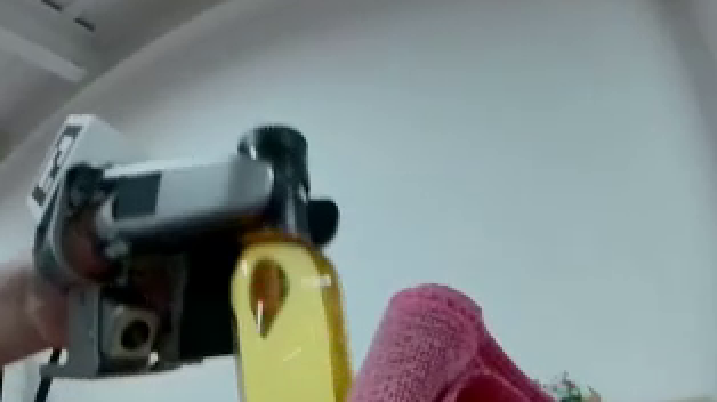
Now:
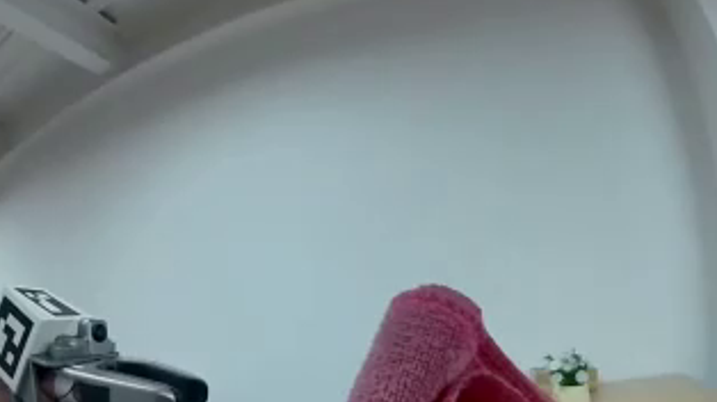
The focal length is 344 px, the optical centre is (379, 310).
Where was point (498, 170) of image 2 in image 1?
[477, 158]
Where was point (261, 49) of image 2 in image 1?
[228, 42]
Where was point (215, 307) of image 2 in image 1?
hidden
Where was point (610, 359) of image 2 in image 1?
[616, 389]
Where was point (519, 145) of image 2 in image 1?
[502, 128]
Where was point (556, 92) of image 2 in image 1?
[547, 67]
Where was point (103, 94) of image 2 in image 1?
[85, 98]
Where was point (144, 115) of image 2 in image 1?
[118, 117]
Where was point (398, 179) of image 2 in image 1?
[360, 172]
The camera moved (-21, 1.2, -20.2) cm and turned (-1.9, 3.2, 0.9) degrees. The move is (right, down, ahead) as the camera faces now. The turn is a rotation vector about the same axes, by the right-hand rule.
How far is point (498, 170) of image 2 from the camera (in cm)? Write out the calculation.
Same point in image 1: (477, 158)
Lens distortion: too large to triangulate
Depth by eye ≈ 123.3 cm
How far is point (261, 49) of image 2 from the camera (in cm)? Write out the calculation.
Same point in image 1: (228, 42)
Lens distortion: too large to triangulate
Depth by eye ≈ 139.7 cm
